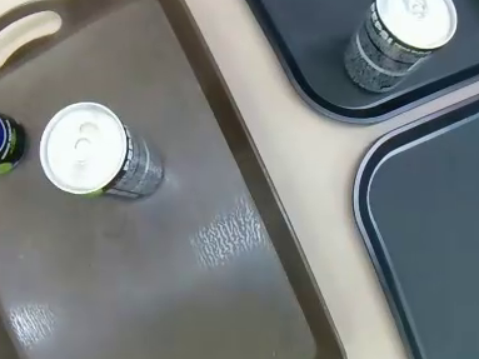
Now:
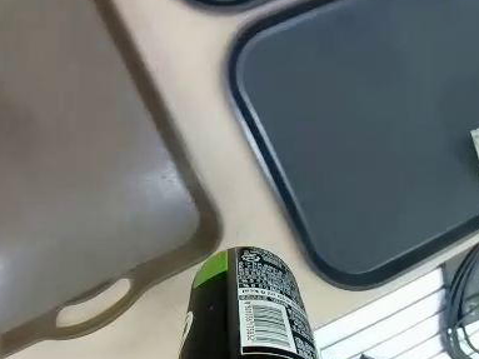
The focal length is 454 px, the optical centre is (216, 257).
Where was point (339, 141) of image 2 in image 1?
[463, 274]
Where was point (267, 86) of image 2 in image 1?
[397, 213]
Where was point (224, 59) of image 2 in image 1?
[353, 178]
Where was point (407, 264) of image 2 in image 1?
out of view
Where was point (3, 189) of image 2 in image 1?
[93, 303]
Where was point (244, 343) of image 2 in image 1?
out of view
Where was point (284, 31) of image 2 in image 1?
[417, 150]
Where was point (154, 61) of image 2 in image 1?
[276, 175]
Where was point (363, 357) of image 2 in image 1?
out of view
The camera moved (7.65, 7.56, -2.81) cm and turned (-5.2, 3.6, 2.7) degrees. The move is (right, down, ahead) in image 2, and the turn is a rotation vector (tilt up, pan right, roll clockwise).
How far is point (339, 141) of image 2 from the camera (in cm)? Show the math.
Match in image 1: (463, 274)
Lens distortion: too large to triangulate
Depth ≈ 38.3 cm
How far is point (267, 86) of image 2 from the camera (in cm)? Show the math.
Match in image 1: (397, 213)
Lens distortion: too large to triangulate
Depth ≈ 37.5 cm
